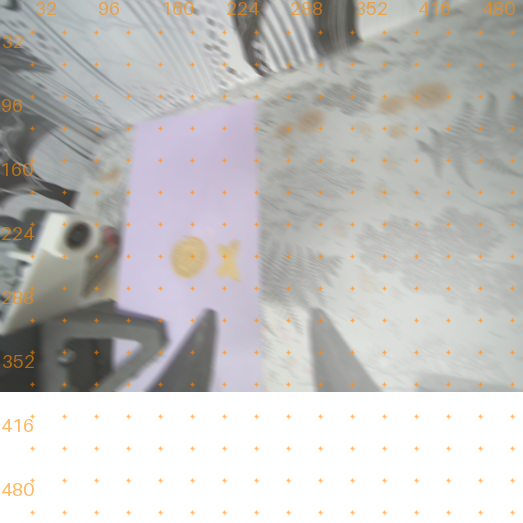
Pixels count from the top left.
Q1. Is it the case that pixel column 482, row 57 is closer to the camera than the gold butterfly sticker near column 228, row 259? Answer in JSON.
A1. {"answer": false}

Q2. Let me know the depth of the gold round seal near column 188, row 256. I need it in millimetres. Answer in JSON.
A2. {"answer_mm": 153}

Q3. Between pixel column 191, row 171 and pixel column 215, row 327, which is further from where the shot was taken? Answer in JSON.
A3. {"answer": "pixel column 191, row 171"}

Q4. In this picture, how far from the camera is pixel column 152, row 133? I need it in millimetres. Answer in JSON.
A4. {"answer_mm": 172}

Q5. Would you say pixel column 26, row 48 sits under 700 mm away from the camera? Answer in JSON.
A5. {"answer": true}

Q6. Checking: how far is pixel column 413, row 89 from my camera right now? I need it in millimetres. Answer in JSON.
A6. {"answer_mm": 280}

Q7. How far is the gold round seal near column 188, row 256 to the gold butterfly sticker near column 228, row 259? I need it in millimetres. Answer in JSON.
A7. {"answer_mm": 30}

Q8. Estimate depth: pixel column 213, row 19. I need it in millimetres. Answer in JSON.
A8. {"answer_mm": 366}

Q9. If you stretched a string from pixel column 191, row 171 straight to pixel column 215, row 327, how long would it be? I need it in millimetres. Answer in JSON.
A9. {"answer_mm": 100}

